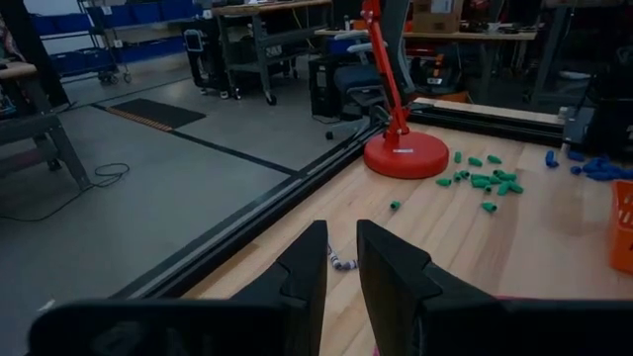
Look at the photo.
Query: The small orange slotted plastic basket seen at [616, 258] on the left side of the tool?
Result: No
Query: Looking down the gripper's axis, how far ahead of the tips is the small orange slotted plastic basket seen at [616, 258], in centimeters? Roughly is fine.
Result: 20 centimeters
